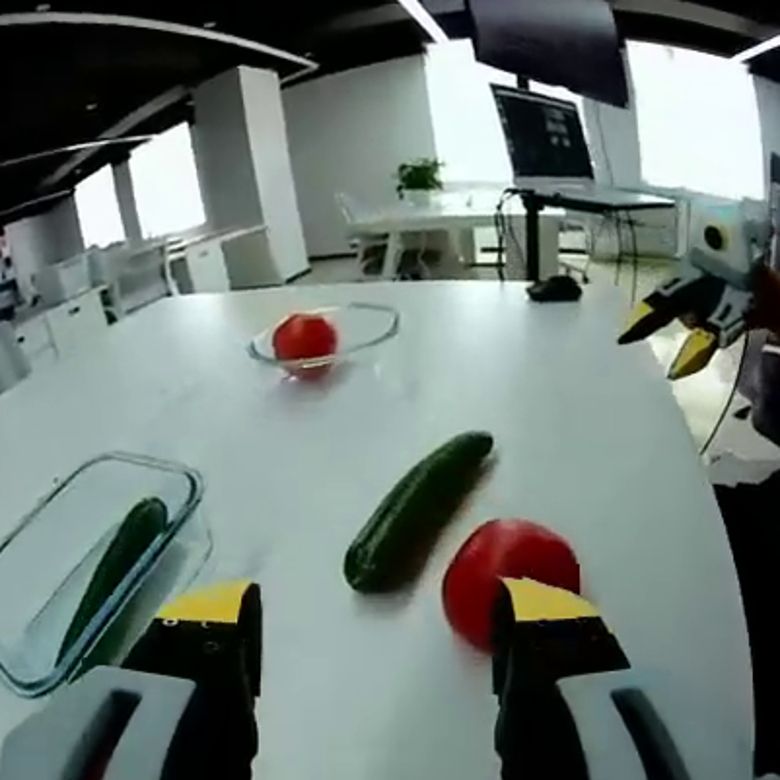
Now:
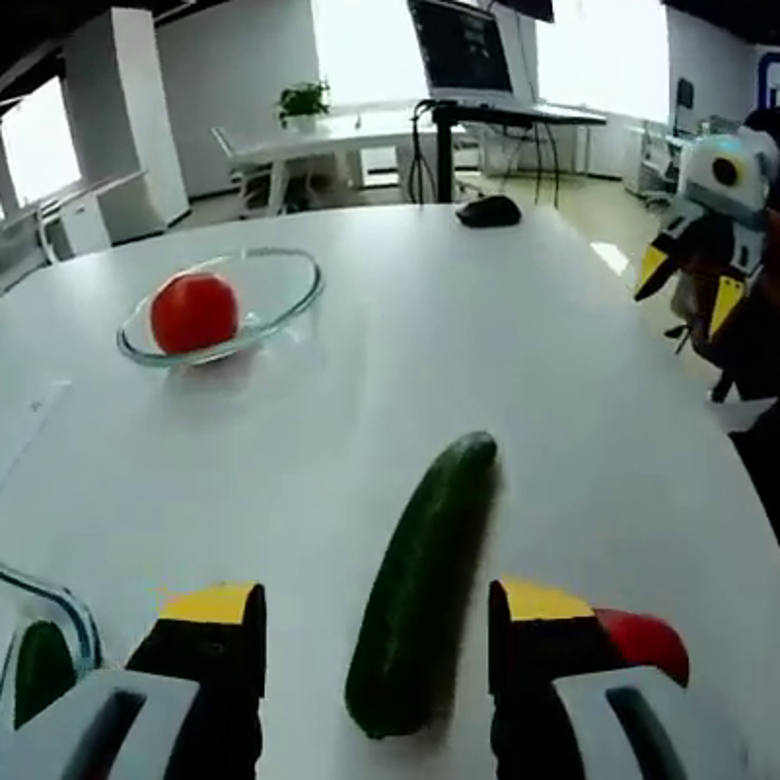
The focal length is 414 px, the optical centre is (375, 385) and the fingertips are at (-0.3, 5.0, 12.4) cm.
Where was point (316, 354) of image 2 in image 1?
[390, 380]
